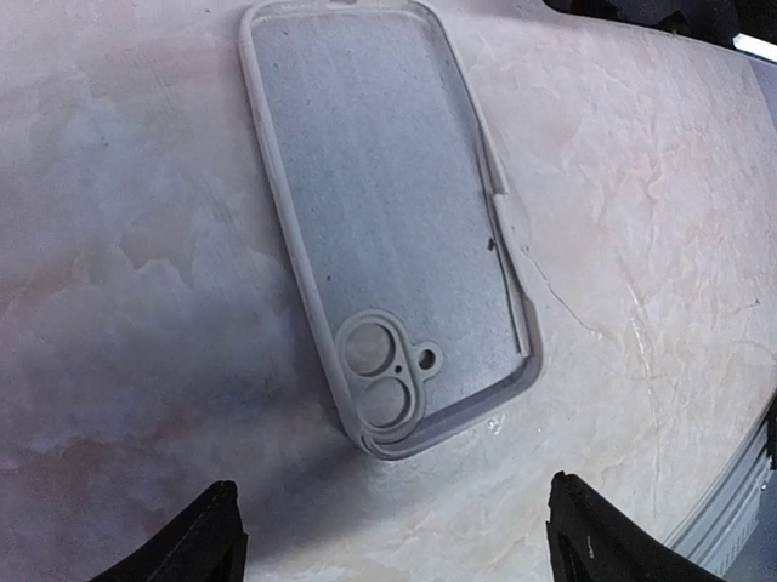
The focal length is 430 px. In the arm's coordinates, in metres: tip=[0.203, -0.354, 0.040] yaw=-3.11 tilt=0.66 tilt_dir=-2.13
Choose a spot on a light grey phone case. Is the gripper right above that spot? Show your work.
Light grey phone case: pixel (386, 181)
Spot straight below the gripper: (350, 464)
Error right in the image ≈ 0.013 m
Error up in the image ≈ 0.091 m
Image right, in the arm's axes = (cos(yaw), sin(yaw)) = (cos(-3.11), sin(-3.11)) = (-1.000, -0.032)
Image up, in the arm's axes = (-sin(yaw), cos(yaw)) = (0.032, -1.000)
Move = error right × image right + error up × image up = 0.013 × (-1.000, -0.032) + 0.091 × (0.032, -1.000) = (-0.010, -0.091) m
Target = tip + move = (0.203, -0.354) + (-0.010, -0.091) = (0.193, -0.445) m
Distance to move = √((-0.010)² + (-0.091)²) = 0.092 m
Lined up (within 0.02 m)? 0.092 ≥ 0.02, so no
